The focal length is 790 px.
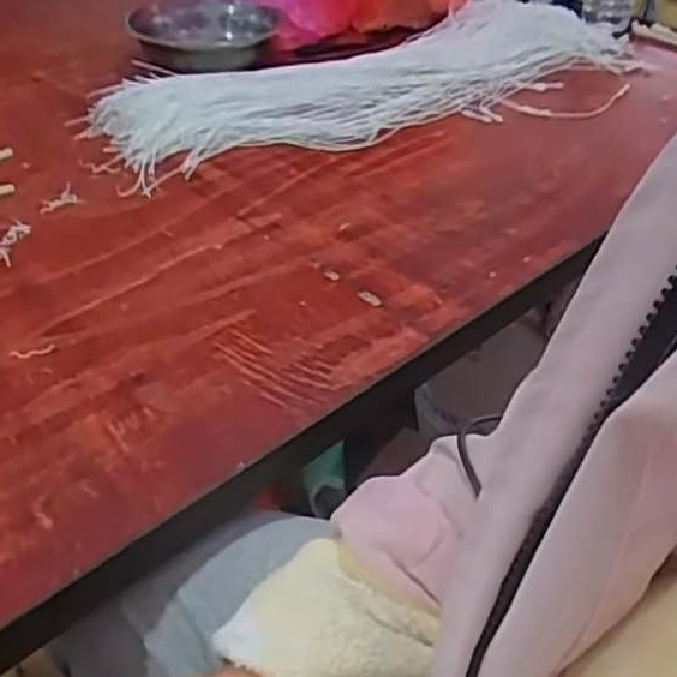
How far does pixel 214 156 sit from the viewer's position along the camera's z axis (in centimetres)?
69.7

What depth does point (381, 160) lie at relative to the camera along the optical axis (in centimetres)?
70.0

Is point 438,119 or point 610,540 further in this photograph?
point 438,119

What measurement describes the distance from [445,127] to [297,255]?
0.257 m

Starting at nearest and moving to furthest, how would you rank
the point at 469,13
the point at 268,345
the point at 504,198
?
the point at 268,345, the point at 504,198, the point at 469,13

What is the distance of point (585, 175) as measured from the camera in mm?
687

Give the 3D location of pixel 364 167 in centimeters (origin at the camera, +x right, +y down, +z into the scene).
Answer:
(2.3, -14.7, 68.7)

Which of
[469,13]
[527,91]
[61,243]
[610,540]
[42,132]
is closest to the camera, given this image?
[610,540]

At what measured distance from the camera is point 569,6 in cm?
104.3

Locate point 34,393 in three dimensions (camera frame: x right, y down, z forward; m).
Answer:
(-0.174, 0.032, 0.466)

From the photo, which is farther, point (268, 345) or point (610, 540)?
point (268, 345)

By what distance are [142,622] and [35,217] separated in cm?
34.6

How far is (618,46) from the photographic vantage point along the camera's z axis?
3.081 ft

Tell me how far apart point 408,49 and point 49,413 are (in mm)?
595

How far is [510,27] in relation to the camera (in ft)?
3.089

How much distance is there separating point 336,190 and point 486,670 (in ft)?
1.635

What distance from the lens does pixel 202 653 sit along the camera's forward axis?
0.389 m

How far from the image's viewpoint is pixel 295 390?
46.7 centimetres

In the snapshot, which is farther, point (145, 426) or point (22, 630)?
point (145, 426)

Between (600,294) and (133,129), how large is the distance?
60.3 cm

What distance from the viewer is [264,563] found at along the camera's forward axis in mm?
420

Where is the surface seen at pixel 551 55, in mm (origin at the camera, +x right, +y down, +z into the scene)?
(243, -322, 900)

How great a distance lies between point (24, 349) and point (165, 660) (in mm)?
213
